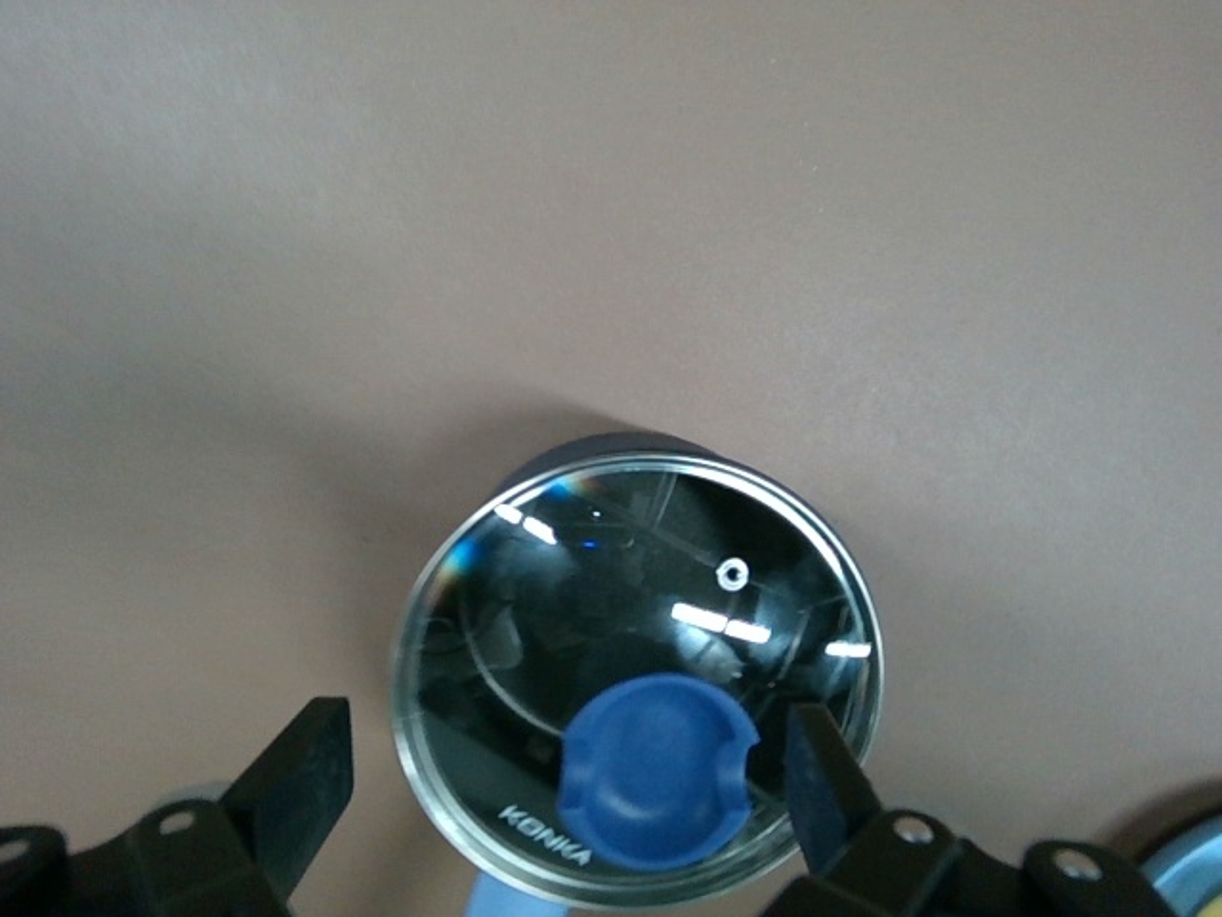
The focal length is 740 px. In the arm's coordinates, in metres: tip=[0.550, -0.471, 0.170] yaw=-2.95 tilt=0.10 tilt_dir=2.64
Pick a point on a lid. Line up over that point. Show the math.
Lid: pixel (621, 564)
Where the gripper would land: (564, 579)
Error right in the image ≈ 0.022 m
Error up in the image ≈ 0.004 m
Image right, in the arm's axes = (cos(yaw), sin(yaw)) = (cos(-2.95), sin(-2.95)) = (-0.982, -0.190)
Image up, in the arm's axes = (-sin(yaw), cos(yaw)) = (0.190, -0.982)
Move = error right × image right + error up × image up = 0.022 × (-0.982, -0.190) + 0.004 × (0.190, -0.982) = (-0.021, -0.008) m
Target = tip + move = (0.550, -0.471) + (-0.021, -0.008) = (0.529, -0.479) m
Distance to move = √((-0.021)² + (-0.008)²) = 0.022 m
Already lined up (within 0.02 m)? 0.022 ≥ 0.02, so no
